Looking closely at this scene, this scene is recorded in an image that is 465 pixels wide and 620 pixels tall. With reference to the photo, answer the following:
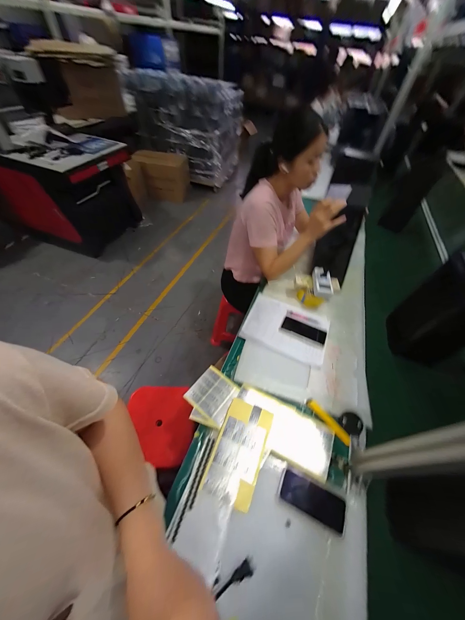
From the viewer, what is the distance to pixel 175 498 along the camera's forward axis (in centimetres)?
54.0

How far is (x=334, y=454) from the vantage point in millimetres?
592

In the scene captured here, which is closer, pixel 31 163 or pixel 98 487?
pixel 98 487

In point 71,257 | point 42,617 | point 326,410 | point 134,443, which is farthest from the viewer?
point 71,257

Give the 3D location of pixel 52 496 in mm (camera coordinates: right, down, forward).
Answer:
(-159, 165, 217)

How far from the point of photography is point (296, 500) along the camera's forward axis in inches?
20.67

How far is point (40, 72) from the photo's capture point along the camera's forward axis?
125.2cm

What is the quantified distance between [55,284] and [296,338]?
194.9 centimetres

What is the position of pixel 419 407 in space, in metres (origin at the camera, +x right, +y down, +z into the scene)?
(0.660, 0.337, 0.770)

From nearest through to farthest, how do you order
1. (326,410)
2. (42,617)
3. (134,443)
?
(42,617) < (134,443) < (326,410)

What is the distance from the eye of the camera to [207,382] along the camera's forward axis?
0.693m

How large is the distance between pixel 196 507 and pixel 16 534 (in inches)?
17.24

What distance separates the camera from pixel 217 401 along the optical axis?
0.662 metres

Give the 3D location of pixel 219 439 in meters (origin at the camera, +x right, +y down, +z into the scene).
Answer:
(-0.029, 0.326, 0.589)

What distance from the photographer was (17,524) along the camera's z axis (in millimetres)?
185

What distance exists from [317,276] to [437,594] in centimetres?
79.7

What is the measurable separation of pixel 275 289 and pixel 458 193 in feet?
4.618

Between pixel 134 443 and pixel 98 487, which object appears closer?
pixel 98 487

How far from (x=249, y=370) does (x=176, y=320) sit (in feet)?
3.698

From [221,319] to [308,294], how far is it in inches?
31.63

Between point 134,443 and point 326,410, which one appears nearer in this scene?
point 134,443

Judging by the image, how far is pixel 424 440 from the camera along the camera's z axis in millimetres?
364

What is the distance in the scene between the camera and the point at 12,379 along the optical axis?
0.178m
